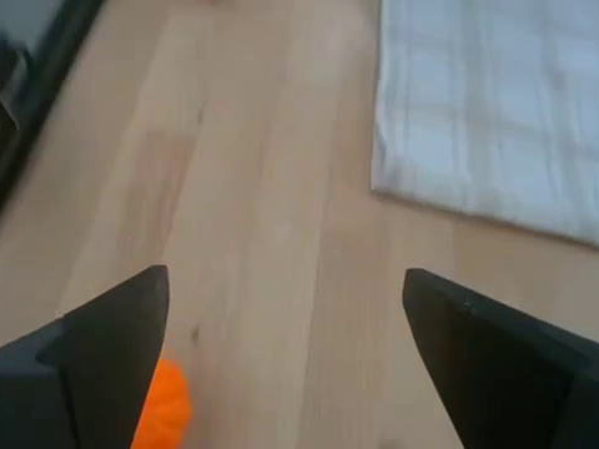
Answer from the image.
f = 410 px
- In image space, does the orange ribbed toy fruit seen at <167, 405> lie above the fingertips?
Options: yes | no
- no
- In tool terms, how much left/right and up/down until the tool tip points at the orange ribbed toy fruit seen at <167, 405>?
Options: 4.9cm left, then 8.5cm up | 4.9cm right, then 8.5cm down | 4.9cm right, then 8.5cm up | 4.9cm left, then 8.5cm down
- 4.9cm left, then 8.5cm down
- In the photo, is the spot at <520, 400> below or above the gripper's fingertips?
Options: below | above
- below
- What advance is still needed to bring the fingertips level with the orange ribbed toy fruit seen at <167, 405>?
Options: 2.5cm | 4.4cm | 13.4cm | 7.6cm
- 4.4cm
